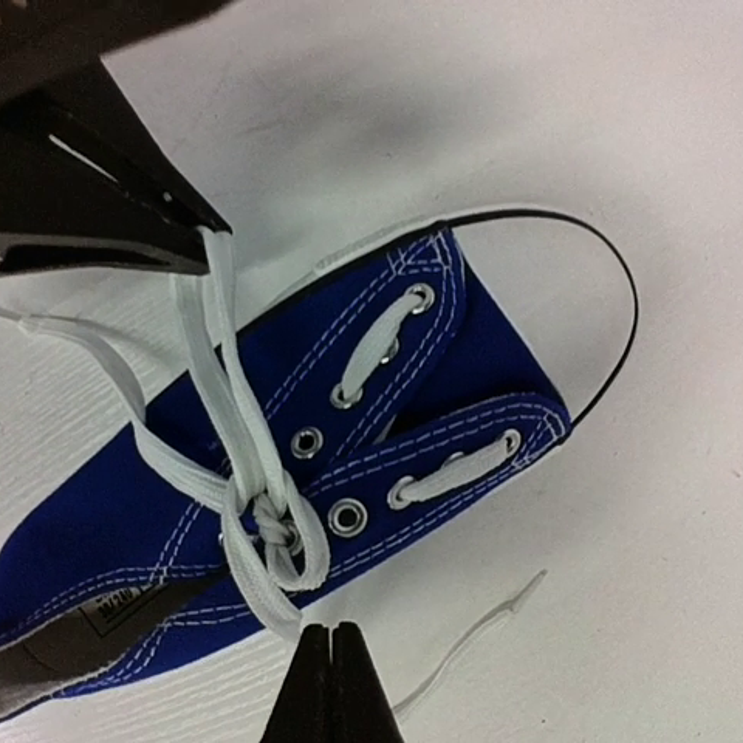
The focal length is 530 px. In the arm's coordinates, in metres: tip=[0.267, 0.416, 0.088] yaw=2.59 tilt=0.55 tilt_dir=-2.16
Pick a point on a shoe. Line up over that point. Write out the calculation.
Shoe: at (440, 355)
Going straight down, the gripper lands at: (340, 583)
Gap right in the picture ≈ 0.029 m
Gap up in the picture ≈ 0.060 m
Picture right, in the arm's axes = (cos(yaw), sin(yaw)) = (cos(2.59), sin(2.59)) = (-0.852, 0.524)
Picture up, in the arm's axes = (-sin(yaw), cos(yaw)) = (-0.524, -0.852)
Move = gap right × picture right + gap up × picture up = 0.029 × (-0.852, 0.524) + 0.060 × (-0.524, -0.852) = (-0.056, -0.036) m
Target = tip + move = (0.267, 0.416) + (-0.056, -0.036) = (0.211, 0.380) m
Distance to move = √((-0.056)² + (-0.036)²) = 0.067 m
Lined up already (within 0.02 m)? 0.067 ≥ 0.02, so no
